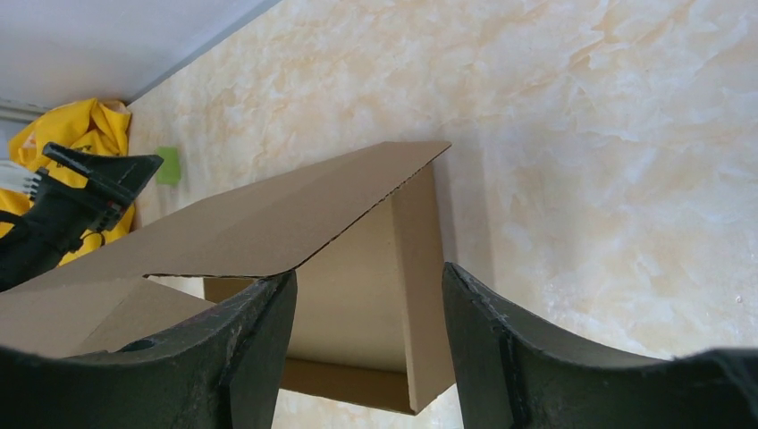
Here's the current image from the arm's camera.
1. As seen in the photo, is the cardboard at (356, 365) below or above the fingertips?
below
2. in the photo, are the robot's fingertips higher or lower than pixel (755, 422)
higher
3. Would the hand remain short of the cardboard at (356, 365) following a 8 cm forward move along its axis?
no
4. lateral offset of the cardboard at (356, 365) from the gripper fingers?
left: 0.7 in
